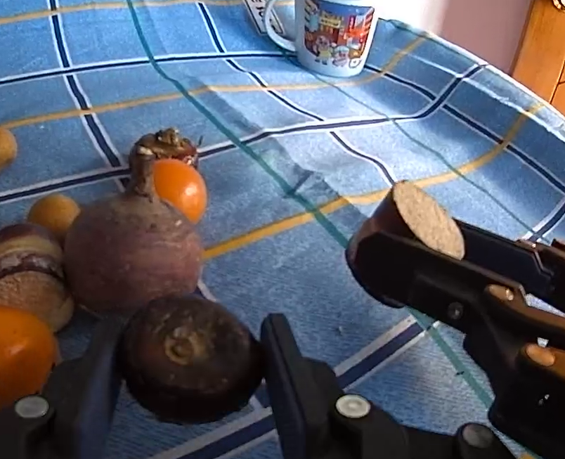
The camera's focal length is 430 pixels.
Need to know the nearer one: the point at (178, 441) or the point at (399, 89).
The nearer one is the point at (178, 441).

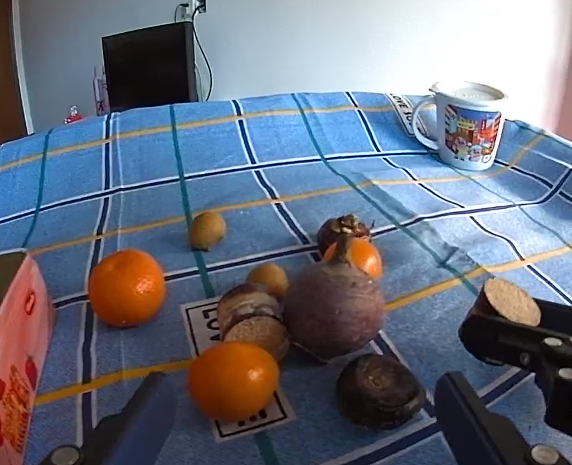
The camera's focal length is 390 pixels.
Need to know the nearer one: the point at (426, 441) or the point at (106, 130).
The nearer one is the point at (426, 441).

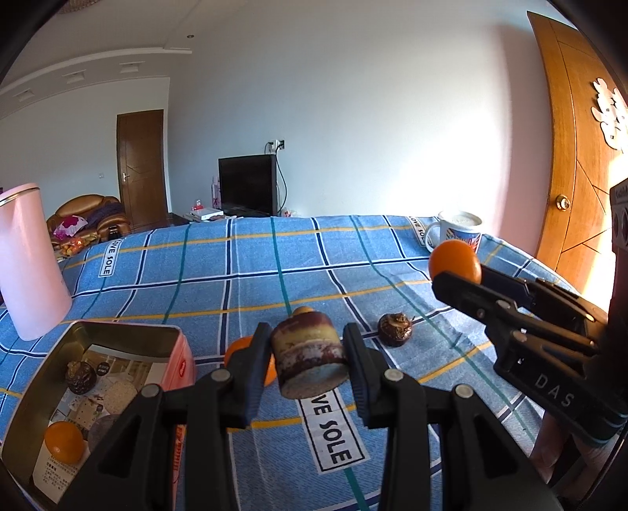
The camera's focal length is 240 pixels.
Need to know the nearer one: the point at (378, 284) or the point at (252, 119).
The nearer one is the point at (378, 284).

